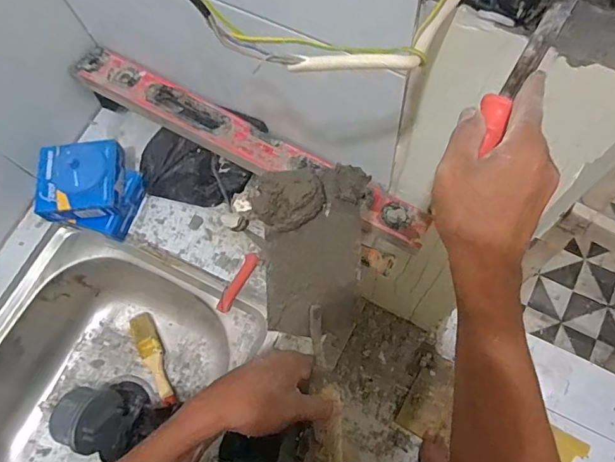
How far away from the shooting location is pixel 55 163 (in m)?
0.68

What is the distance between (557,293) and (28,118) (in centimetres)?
154.3

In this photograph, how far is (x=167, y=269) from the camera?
0.70m

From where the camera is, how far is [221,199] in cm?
71.1

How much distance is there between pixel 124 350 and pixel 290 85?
517 mm

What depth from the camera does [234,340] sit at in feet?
2.15

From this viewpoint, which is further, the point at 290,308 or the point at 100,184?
the point at 100,184

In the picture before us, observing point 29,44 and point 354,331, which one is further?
point 354,331

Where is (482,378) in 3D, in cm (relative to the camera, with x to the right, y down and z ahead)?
(12.5, 10.5, 30.5)

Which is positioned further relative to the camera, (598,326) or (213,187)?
(598,326)

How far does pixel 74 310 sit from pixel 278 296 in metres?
0.48

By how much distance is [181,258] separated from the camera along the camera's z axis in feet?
2.31

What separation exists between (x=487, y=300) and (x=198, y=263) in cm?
48.3

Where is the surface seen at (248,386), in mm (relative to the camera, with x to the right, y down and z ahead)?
(-52, 142, 402)

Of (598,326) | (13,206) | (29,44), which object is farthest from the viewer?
(598,326)

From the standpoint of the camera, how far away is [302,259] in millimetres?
442

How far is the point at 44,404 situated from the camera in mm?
752

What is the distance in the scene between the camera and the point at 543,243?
1176 millimetres

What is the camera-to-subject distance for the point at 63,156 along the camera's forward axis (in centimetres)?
68.9

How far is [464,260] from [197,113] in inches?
21.19

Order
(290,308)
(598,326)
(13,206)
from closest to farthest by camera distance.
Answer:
1. (290,308)
2. (13,206)
3. (598,326)

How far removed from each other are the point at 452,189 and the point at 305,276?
0.611ft

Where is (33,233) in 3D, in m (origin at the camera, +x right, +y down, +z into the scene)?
(-0.426, 0.009, 0.747)
